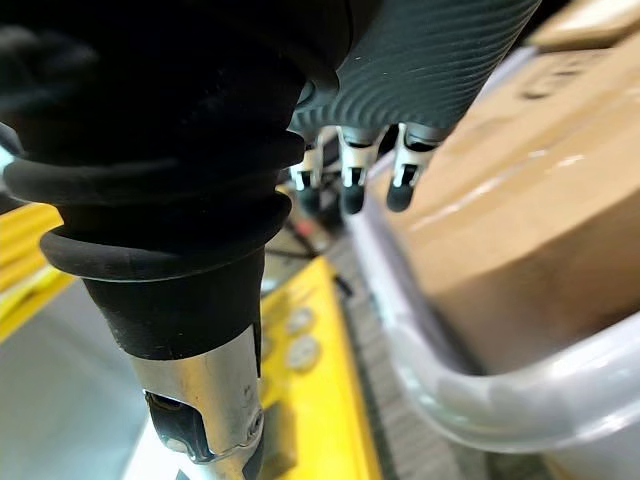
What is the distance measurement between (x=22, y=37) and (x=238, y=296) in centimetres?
5.5

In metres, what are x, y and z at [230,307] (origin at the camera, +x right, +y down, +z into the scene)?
(-0.019, 0.013, 0.072)

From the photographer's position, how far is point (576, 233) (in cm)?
15.9

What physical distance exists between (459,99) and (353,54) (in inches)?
1.63

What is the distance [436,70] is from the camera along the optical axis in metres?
0.083

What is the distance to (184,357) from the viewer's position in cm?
7.3

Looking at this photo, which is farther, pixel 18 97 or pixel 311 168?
pixel 311 168

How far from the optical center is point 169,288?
63 mm

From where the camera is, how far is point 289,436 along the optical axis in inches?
21.83

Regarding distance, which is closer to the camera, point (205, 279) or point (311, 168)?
point (205, 279)

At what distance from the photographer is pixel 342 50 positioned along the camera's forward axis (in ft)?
0.206

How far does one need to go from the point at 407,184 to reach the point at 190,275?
133mm

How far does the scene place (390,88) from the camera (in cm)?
9.1

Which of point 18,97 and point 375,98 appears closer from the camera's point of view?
point 18,97

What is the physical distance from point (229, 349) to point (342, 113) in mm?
80

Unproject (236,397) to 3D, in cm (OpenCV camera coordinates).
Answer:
(-2.2, 4.2, 8.7)

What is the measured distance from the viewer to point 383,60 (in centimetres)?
7.9

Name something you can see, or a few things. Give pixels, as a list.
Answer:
- pale plastic bin [441,390]
- brown cardboard box [509,200]
